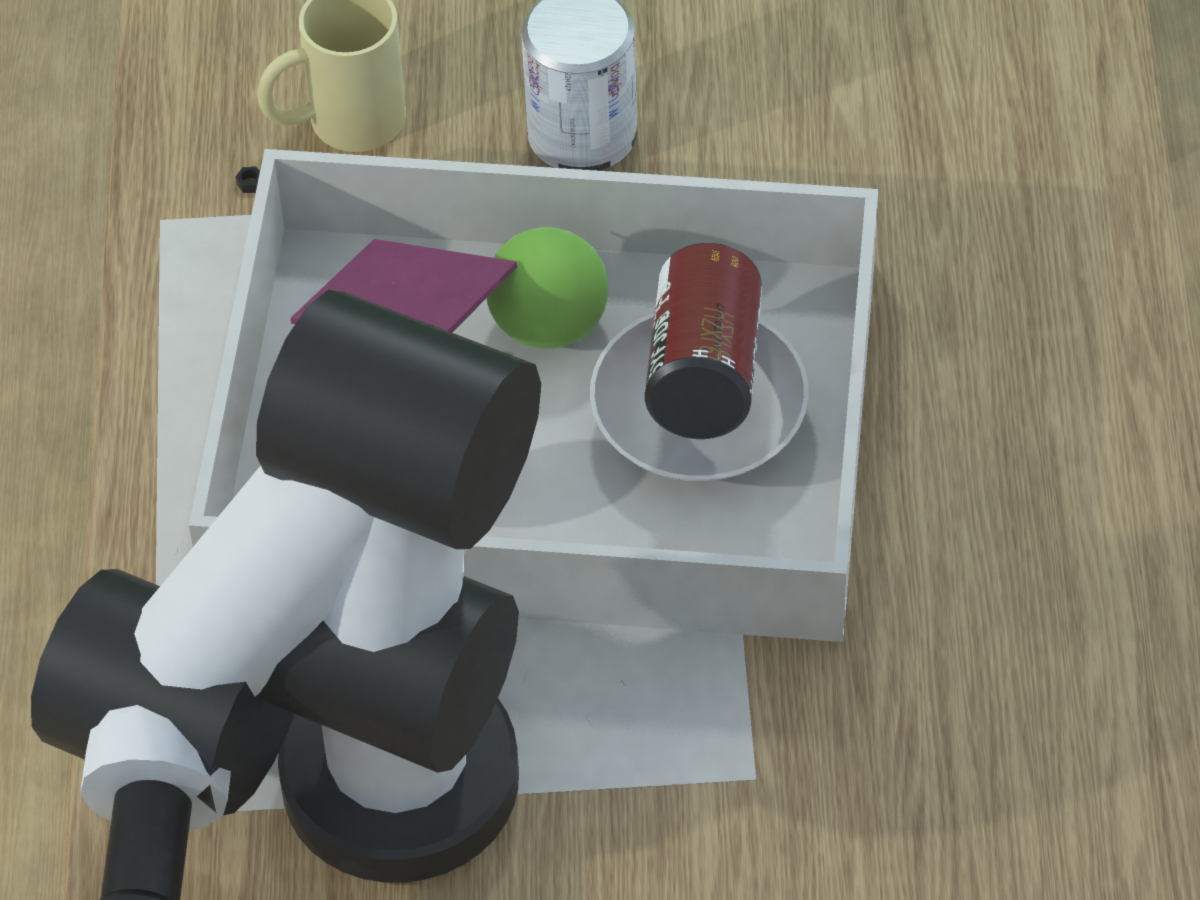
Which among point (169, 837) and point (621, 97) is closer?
point (169, 837)

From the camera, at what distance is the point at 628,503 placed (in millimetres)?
2498

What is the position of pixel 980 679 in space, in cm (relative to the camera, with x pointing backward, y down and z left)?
(-241.8, 14.0, -23.2)

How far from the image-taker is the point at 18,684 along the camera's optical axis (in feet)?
10.771

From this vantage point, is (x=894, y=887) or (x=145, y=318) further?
(x=145, y=318)

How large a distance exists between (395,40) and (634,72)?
0.160 metres

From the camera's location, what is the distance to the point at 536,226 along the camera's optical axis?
2.605 metres

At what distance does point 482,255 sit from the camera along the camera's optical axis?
261.8cm

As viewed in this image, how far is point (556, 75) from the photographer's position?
2580 millimetres

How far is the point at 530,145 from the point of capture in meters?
2.670

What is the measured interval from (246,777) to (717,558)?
12.47 inches

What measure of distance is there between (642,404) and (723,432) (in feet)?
0.333

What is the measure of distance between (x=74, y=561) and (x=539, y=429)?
922mm

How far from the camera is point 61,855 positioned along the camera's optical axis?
318.6 cm

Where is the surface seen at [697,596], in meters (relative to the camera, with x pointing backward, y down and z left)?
(-2.412, 0.089, -0.059)

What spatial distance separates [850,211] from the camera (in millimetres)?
2559

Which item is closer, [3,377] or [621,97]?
[621,97]
